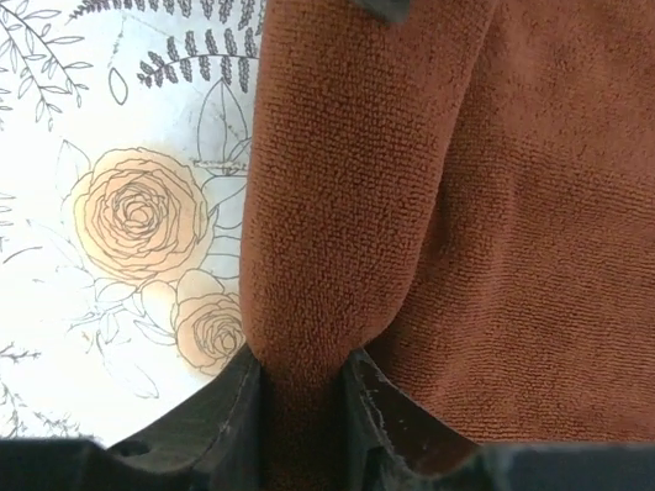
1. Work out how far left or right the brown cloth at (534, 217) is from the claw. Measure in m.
right by 0.064 m
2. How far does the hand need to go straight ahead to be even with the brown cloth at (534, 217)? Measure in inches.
approx. 1.1 in
